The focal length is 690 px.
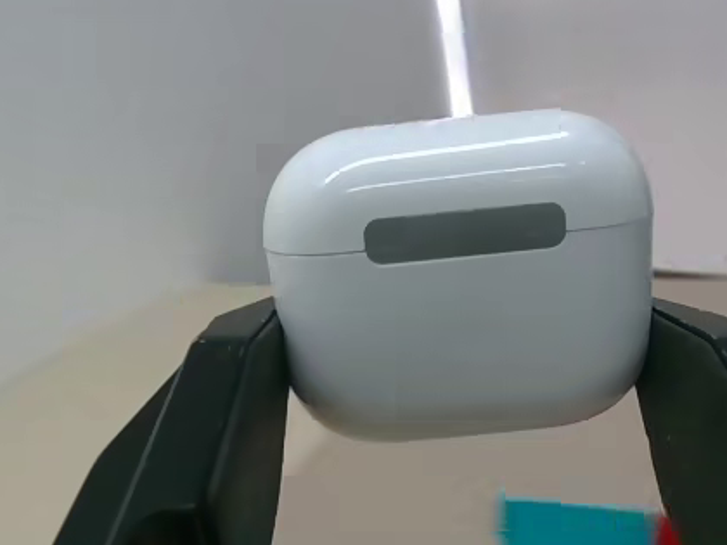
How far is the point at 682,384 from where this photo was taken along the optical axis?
0.08m

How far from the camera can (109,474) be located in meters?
0.07

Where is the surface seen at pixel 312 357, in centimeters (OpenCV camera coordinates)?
(-0.6, 1.1, 8.8)

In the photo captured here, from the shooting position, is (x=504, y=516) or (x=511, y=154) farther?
(x=504, y=516)

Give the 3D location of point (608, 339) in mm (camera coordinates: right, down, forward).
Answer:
(31, 9, 85)

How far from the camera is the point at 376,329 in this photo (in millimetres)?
85

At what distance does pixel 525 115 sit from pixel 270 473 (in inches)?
2.18

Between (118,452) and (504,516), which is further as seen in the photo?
(504,516)

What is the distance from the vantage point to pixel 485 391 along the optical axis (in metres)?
0.09

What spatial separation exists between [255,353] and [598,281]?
0.04 metres

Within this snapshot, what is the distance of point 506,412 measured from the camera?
89 millimetres

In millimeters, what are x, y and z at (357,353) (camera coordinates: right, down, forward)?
(-1, 10, 86)

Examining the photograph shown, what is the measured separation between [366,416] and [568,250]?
3.4cm

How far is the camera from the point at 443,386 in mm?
87

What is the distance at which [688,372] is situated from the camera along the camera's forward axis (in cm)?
8.1

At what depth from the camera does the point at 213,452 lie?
2.54 inches

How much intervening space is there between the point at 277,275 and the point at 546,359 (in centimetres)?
3.6

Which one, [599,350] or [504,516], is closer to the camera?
[599,350]

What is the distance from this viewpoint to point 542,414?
0.09 m
